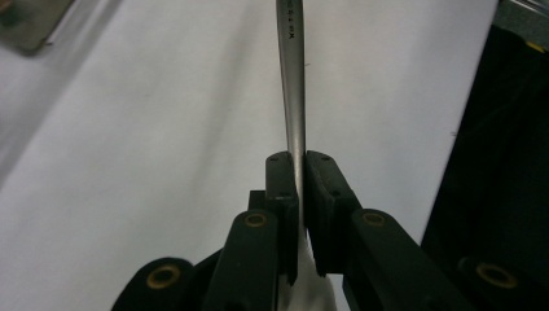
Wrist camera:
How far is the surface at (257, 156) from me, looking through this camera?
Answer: about 0.172 m
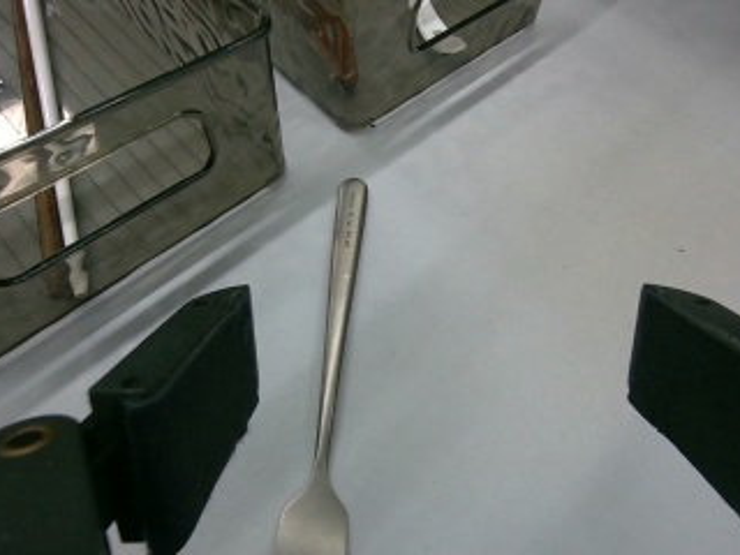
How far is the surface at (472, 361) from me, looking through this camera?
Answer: about 0.196 m
